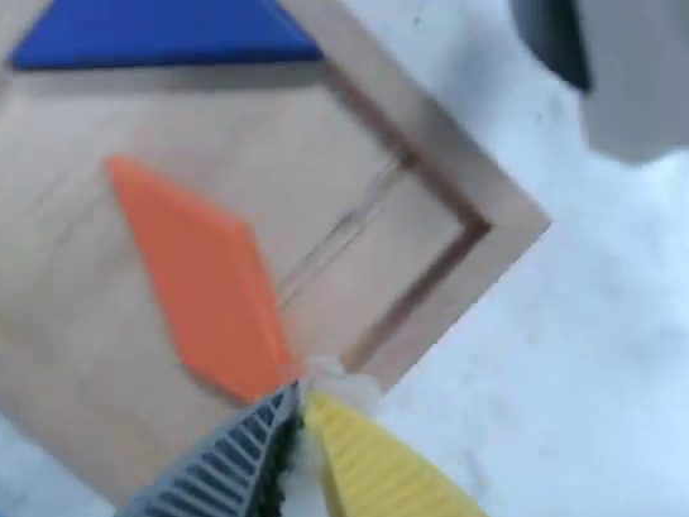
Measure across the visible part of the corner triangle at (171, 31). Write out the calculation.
Physical span ≈ 5.9 cm
Edges: (26, 36), (299, 27)
Span in the image = sqrt((299 - 26)^2 + (36 - 27)^2) = 273 px
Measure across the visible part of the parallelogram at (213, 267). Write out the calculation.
Physical span ≈ 2.7 cm
Edges: (153, 290), (258, 250)
Span in the image = sqrt((258 - 153)^2 + (290 - 250)^2) = 112 px
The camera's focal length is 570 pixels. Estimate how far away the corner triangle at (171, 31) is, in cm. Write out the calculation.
Distance = focal length * physical span / span in the image = 570 * 5.9 / 273 = 12.3 cm
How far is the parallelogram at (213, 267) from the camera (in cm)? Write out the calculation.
Distance = focal length * physical span / span in the image = 570 * 2.7 / 112 = 13.7 cm
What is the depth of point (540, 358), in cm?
14.3
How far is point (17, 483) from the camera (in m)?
0.150
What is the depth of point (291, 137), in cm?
13.4
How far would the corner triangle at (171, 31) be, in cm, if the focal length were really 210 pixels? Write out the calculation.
Distance = focal length * physical span / span in the image = 210 * 5.9 / 273 = 4.5 cm
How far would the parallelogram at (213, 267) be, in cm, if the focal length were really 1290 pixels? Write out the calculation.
Distance = focal length * physical span / span in the image = 1290 * 2.7 / 112 = 31.1 cm
